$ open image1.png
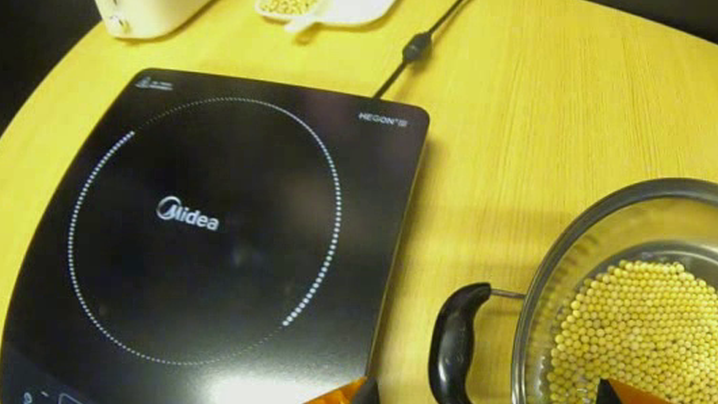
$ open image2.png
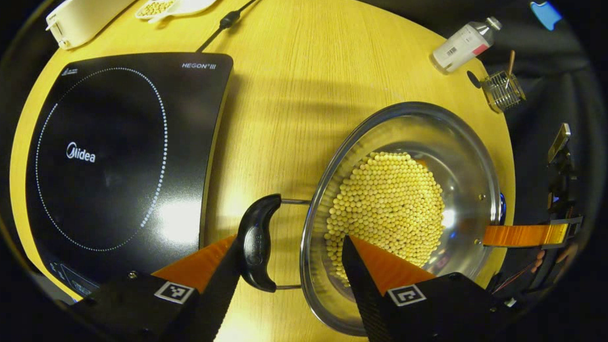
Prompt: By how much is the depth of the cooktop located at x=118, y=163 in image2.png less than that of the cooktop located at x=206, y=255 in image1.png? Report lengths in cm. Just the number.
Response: 11.9

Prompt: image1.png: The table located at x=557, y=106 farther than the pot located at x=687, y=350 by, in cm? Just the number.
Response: 14.9

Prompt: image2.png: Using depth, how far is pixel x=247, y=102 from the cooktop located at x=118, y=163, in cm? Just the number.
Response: 15.2

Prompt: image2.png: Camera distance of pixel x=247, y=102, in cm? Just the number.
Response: 21.3

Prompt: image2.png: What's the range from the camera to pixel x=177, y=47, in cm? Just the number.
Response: 19.7

